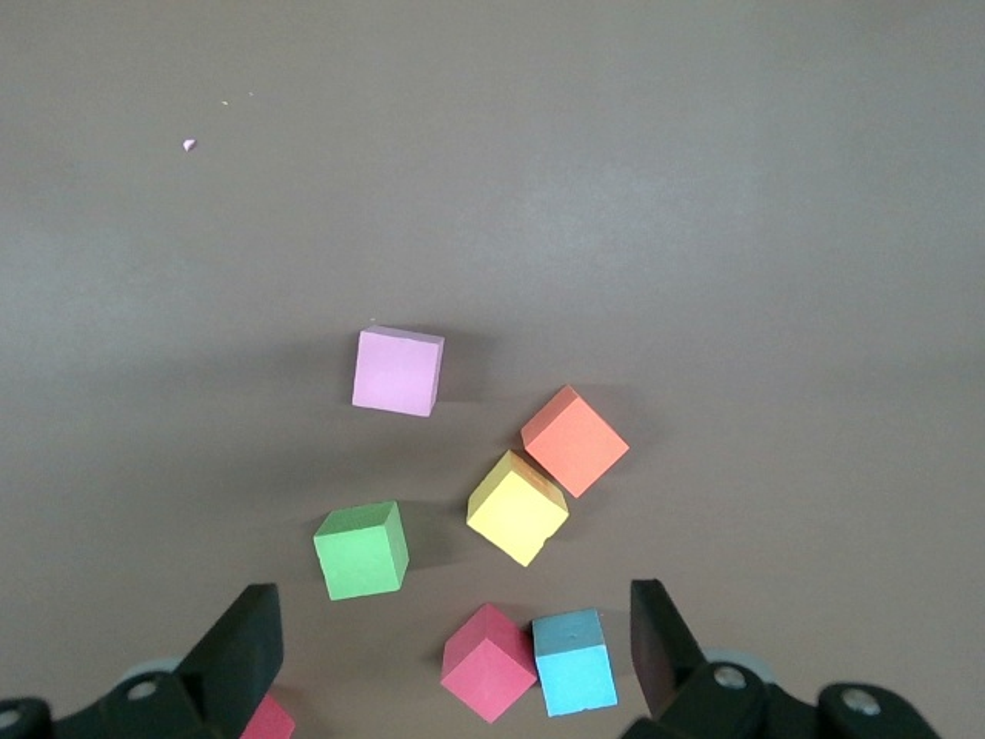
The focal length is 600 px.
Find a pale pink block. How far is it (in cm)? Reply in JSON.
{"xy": [397, 362], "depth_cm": 46.6}
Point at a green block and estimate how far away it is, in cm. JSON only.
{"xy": [360, 545], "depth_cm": 48.6}
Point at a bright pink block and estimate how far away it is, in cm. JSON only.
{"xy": [487, 668], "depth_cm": 50.5}
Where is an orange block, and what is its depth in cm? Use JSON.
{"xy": [565, 438], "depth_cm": 47.3}
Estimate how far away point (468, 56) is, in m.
0.483
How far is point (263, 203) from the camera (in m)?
0.501
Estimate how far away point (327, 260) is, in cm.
50.9
